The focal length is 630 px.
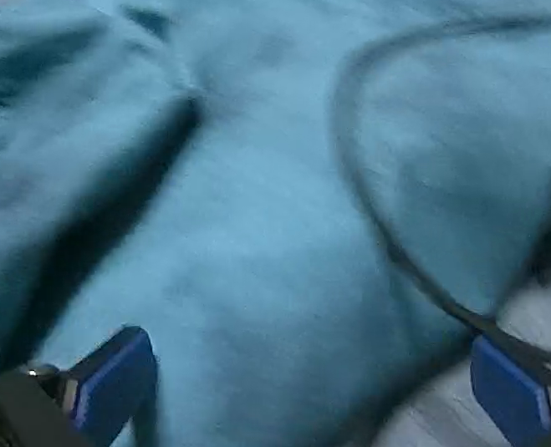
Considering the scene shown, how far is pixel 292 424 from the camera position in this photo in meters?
0.172

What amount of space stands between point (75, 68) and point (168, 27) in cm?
5.5

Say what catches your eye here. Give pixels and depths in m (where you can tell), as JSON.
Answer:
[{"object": "crumpled teal garment", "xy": [144, 151], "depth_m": 0.245}, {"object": "thin black cable", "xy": [347, 135]}]

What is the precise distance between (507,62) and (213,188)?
5.22 inches

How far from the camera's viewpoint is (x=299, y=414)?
0.566ft

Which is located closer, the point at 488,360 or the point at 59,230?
the point at 488,360

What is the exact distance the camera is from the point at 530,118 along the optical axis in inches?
8.27

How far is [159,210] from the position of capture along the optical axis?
229 millimetres

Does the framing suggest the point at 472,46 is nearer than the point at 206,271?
No

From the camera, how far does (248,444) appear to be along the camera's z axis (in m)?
0.167

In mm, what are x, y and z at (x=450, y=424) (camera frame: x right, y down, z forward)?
(55, 65, 185)

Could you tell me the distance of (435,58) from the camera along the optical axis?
0.249 metres

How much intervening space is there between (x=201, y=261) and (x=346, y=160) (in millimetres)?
61

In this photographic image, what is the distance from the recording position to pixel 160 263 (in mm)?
196

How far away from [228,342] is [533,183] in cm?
11.6

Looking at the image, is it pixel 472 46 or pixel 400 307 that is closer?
pixel 400 307

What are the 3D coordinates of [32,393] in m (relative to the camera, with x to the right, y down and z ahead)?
(-0.040, 0.028, 0.094)

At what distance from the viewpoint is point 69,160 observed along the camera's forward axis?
23.9 cm
